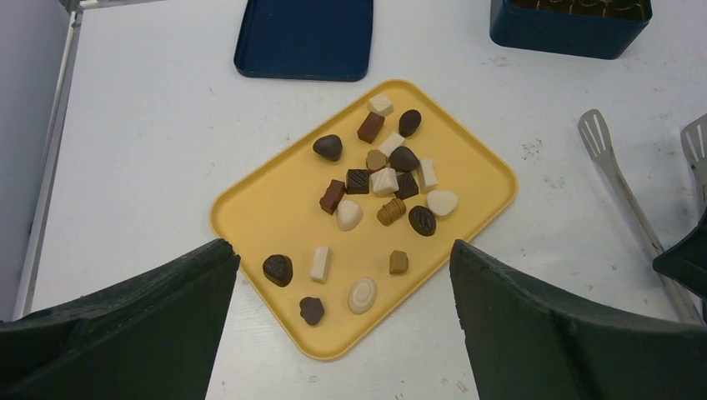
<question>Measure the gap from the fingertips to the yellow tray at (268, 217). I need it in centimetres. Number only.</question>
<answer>27.5</answer>
